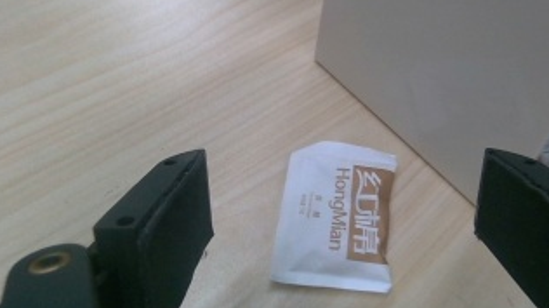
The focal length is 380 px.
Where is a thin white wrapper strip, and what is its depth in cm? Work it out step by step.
Position in the image: (334, 209)
Edge pixels: (330, 286), (343, 143)
Apparent size = √((343 - 330)² + (286 - 143)²) = 144 px
Real size ≈ 6.5 cm
Depth = focal length × real size / apparent size = 380 × 6.5 / 144 = 17.2 cm
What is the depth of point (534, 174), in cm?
8.1
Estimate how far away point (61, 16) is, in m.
0.209
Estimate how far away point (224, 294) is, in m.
0.147
